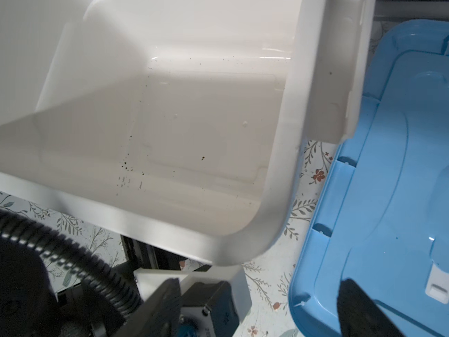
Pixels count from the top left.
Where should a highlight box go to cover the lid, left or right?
right
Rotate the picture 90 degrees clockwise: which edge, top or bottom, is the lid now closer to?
bottom
